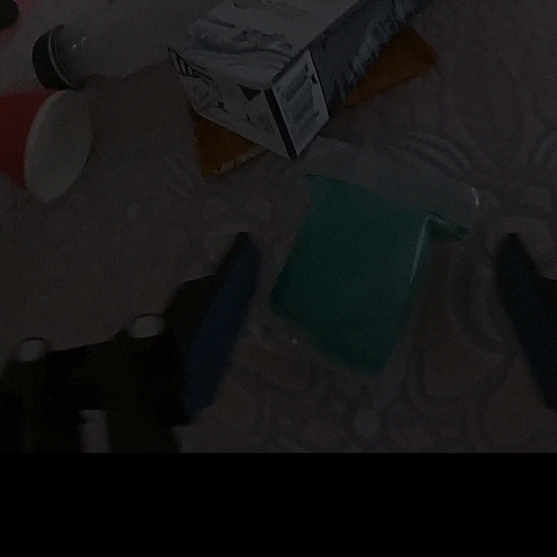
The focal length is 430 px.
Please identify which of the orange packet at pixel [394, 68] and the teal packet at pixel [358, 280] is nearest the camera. That would be the teal packet.
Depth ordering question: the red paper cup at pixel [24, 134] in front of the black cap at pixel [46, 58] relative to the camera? yep
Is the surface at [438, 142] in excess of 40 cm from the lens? nope
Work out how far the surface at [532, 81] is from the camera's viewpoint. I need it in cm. Somewhere near 14.5 cm.
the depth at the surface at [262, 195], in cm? It's 16.2 cm away.
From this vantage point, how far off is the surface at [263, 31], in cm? 13.6 cm or so.
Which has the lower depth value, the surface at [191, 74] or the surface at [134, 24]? The surface at [191, 74], it seems.
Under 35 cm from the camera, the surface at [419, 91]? yep
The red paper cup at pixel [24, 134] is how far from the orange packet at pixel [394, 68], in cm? Somewhere around 17.3 cm.
